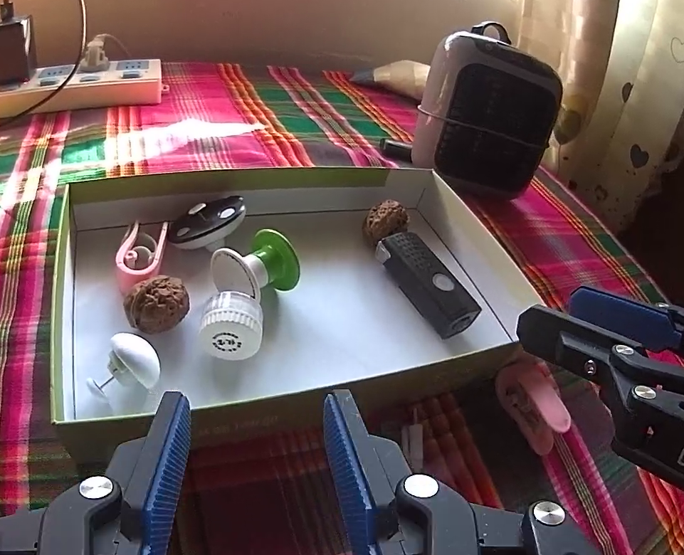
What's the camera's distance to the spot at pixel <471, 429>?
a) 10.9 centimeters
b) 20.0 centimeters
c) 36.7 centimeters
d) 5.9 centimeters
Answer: b
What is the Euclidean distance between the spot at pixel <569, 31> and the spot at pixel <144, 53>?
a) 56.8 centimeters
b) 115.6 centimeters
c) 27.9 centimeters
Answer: a
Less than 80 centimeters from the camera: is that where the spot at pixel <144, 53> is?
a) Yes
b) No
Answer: a
